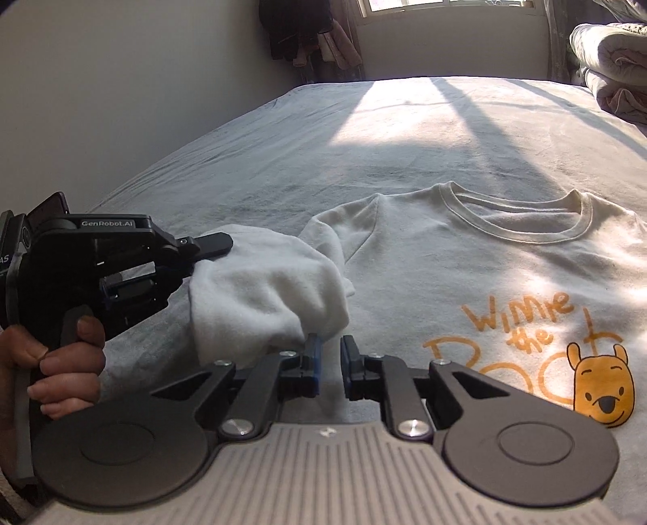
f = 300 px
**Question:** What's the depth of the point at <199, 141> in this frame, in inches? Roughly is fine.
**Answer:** 40 inches

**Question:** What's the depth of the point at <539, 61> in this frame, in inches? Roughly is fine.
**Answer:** 53 inches

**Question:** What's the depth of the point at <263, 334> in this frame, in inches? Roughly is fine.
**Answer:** 5 inches

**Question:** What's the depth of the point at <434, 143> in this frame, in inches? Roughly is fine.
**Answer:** 17 inches

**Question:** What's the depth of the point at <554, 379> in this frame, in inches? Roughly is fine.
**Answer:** 5 inches

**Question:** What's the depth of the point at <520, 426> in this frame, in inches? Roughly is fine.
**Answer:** 2 inches

